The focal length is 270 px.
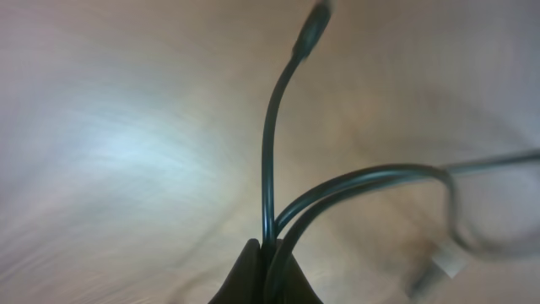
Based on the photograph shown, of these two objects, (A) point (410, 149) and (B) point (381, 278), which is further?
(B) point (381, 278)

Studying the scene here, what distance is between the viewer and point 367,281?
0.547 feet

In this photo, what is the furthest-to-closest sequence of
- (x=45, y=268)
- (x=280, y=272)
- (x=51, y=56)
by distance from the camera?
(x=45, y=268), (x=51, y=56), (x=280, y=272)

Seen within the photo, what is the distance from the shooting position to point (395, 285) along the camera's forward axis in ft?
0.54

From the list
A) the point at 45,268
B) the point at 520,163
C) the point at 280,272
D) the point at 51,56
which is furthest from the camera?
the point at 45,268

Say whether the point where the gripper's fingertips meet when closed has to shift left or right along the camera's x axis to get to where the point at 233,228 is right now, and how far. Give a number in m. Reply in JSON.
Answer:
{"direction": "left", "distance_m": 0.021}

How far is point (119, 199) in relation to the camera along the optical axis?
177 mm

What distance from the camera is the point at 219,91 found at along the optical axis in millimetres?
146

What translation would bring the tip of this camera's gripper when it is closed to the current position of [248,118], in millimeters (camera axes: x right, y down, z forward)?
(-10, -52, 53)

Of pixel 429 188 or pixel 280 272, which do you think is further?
pixel 429 188

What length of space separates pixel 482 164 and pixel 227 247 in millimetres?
150

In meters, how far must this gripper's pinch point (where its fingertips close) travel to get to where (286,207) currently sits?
0.06

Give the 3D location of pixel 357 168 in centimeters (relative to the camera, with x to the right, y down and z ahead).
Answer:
(4.8, 0.9, 14.7)

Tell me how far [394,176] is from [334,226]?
0.04 metres

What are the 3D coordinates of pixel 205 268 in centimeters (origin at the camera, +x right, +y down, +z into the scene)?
(-4.1, 7.8, 18.3)

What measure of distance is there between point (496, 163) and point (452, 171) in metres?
0.02

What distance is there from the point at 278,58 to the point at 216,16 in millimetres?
37

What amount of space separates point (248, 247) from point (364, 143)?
0.286 feet

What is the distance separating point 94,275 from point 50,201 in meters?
0.06

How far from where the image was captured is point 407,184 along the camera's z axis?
0.14 meters

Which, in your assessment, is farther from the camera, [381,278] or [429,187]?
[381,278]

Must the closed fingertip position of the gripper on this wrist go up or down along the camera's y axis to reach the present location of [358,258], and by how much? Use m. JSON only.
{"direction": "down", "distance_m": 0.029}

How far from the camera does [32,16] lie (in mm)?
149

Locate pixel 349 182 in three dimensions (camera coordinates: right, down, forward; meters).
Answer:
(0.045, 0.017, 0.148)

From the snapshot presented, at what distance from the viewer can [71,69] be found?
0.507 feet

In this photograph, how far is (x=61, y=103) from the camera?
16.2 centimetres

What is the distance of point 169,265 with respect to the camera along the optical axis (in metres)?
0.19
